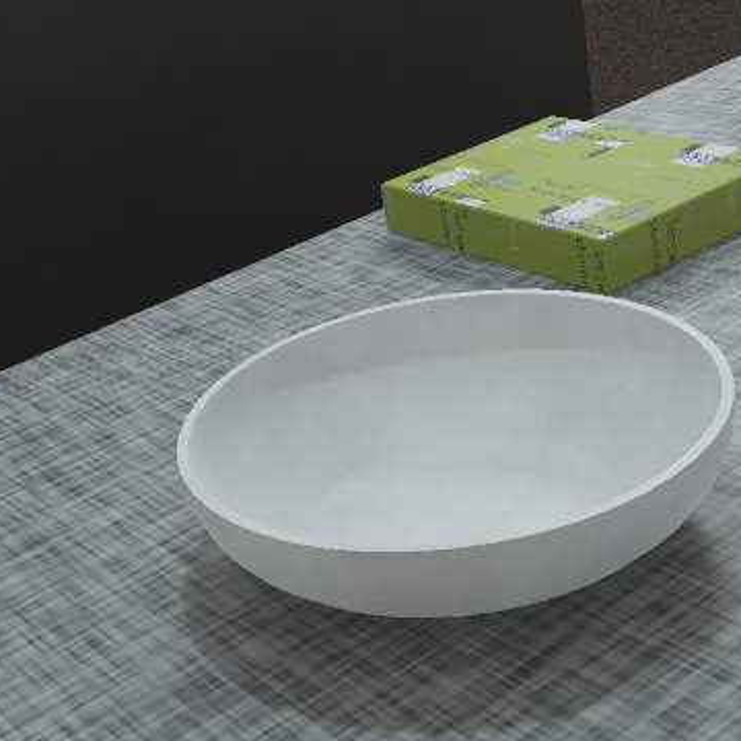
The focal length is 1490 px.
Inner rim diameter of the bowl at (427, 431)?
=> 136 millimetres
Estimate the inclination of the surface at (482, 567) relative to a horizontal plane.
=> 84 deg
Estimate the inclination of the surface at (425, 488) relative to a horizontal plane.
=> 0 deg
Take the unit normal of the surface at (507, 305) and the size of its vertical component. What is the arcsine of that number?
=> 4 deg
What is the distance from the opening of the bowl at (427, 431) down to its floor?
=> 34 millimetres
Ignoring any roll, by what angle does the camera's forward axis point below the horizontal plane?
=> 25 deg
